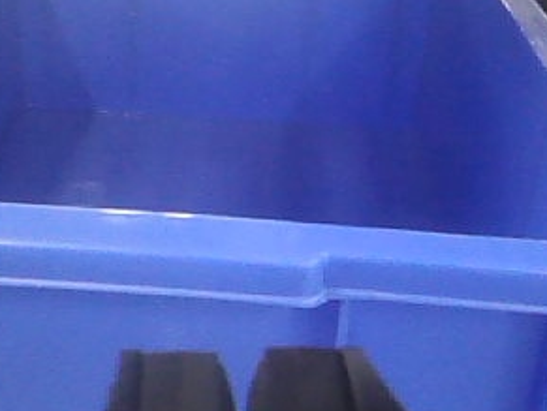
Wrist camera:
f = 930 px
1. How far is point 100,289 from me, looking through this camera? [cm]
28.1 cm.
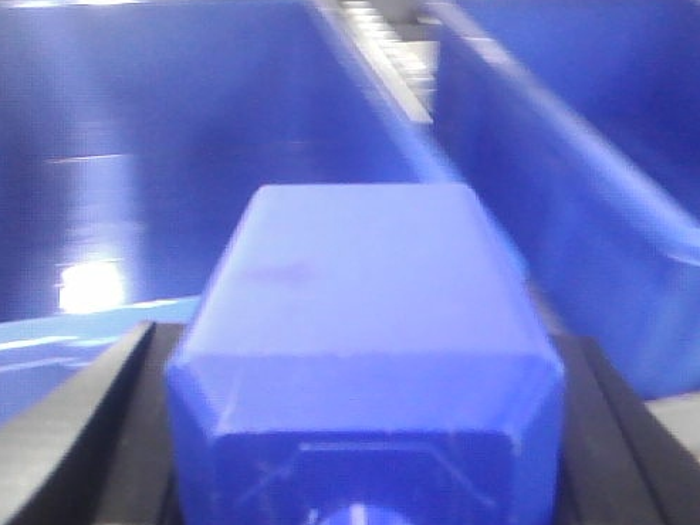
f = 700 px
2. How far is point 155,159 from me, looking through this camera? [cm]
74.5 cm.
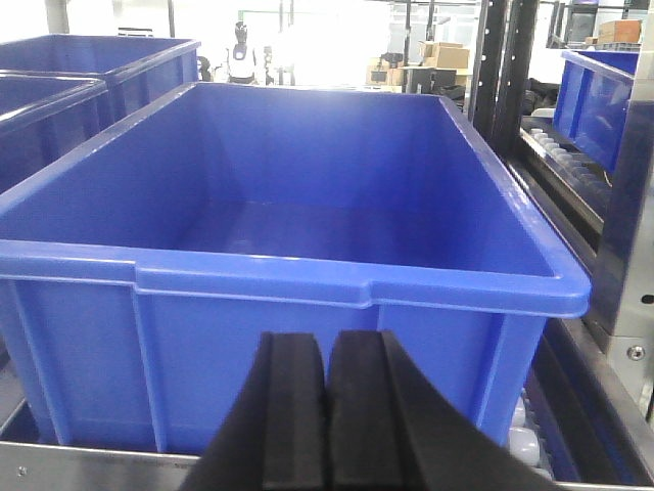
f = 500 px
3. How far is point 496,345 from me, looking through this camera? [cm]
28.7 cm.
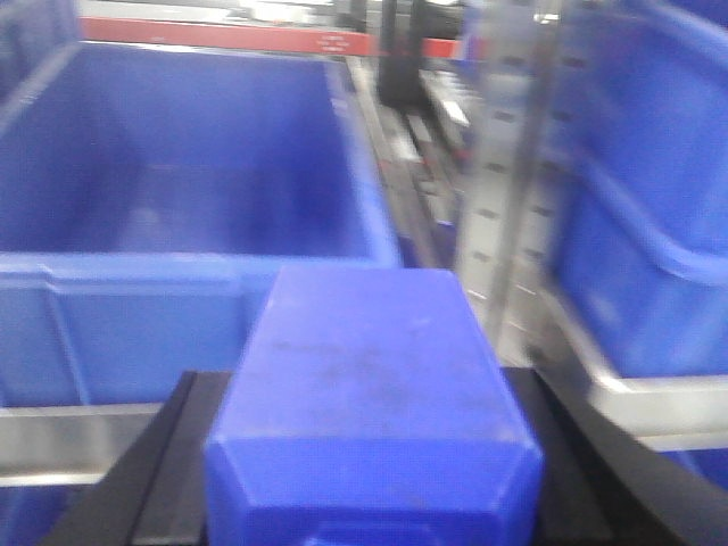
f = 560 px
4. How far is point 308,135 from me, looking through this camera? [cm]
82.7 cm.
